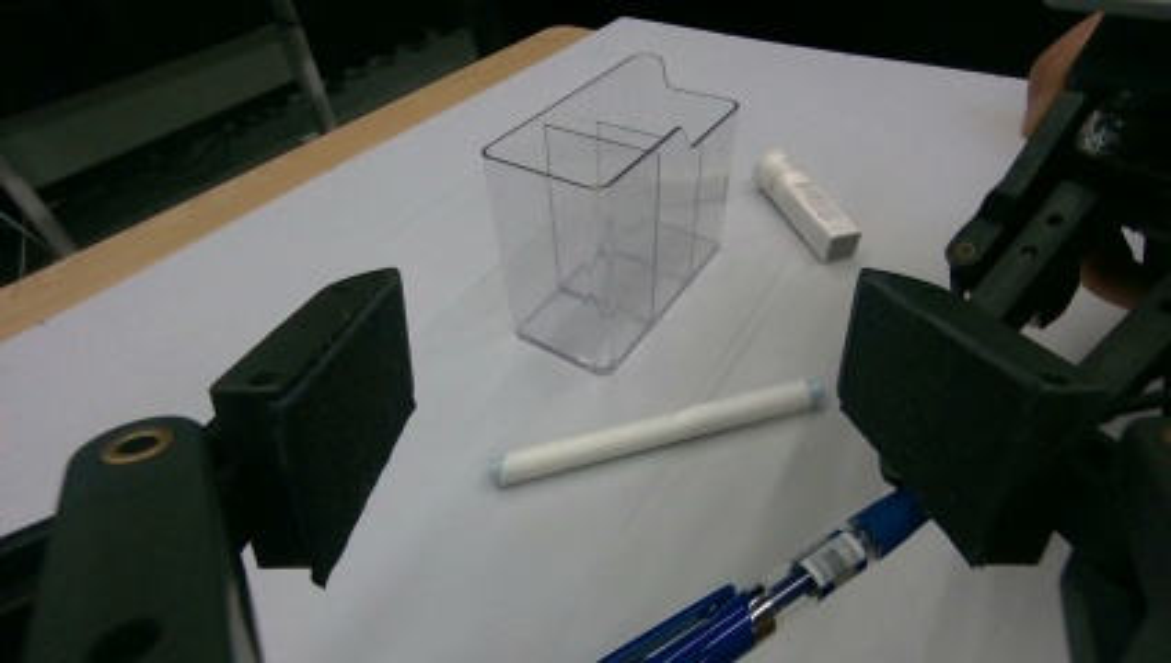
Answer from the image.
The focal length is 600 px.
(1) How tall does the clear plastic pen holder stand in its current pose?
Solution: roughly 0.102m
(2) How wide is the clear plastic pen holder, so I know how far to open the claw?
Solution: roughly 0.148m
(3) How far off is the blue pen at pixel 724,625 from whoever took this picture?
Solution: roughly 0.137m
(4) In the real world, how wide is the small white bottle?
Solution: roughly 0.025m
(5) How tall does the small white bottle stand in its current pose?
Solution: roughly 0.025m
